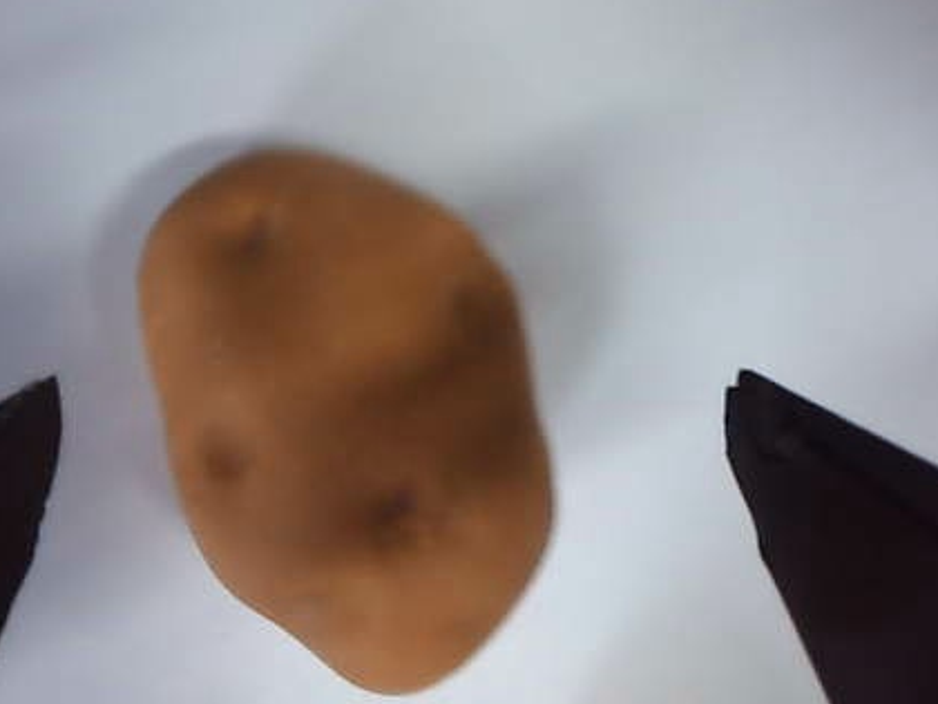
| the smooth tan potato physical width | 2.5 in |
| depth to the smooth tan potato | 6.2 in |
